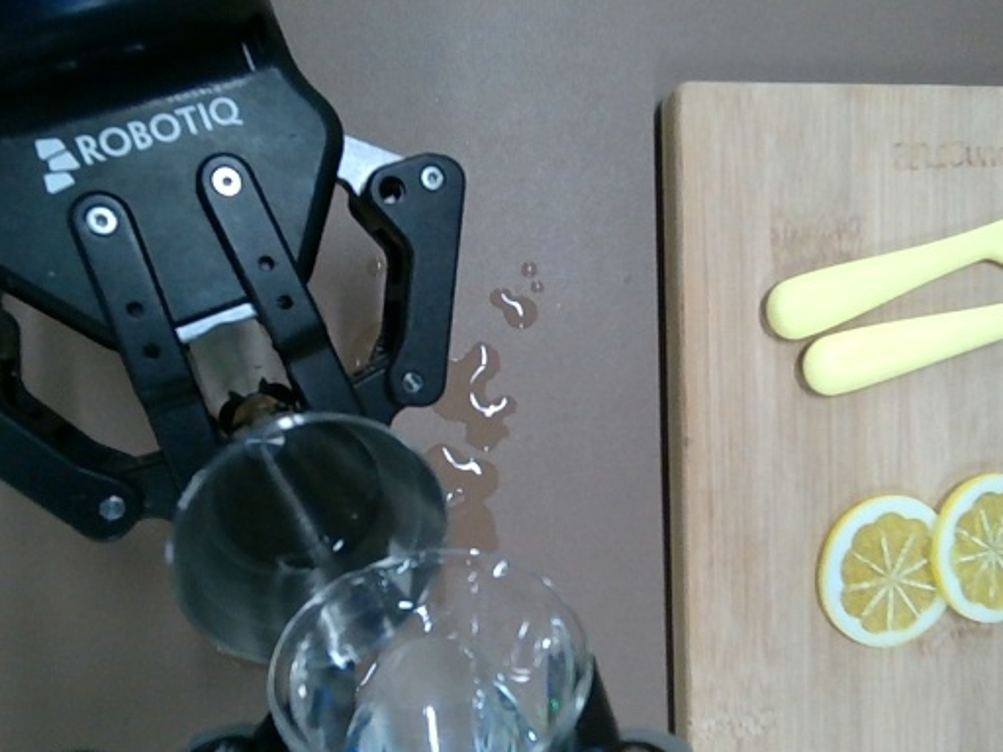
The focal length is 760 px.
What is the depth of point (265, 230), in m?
0.152
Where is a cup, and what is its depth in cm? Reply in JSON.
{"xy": [429, 682], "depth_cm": 14.2}
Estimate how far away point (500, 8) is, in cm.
26.9
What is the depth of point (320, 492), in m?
0.150
